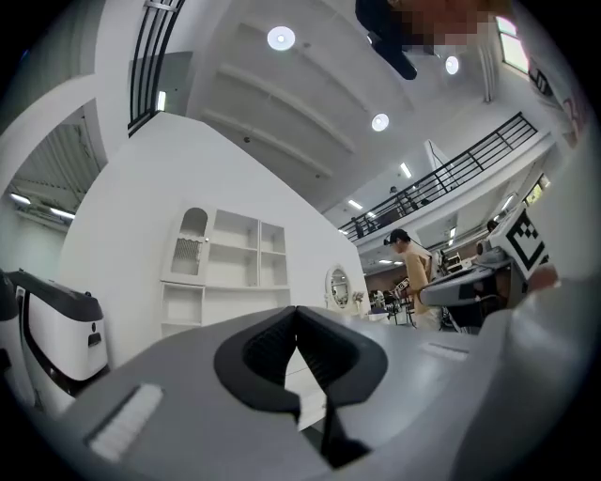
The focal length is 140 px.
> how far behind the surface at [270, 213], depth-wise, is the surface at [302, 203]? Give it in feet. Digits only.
1.8
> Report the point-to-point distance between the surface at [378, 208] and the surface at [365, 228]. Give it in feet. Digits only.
3.2
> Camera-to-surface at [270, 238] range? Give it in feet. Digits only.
5.3
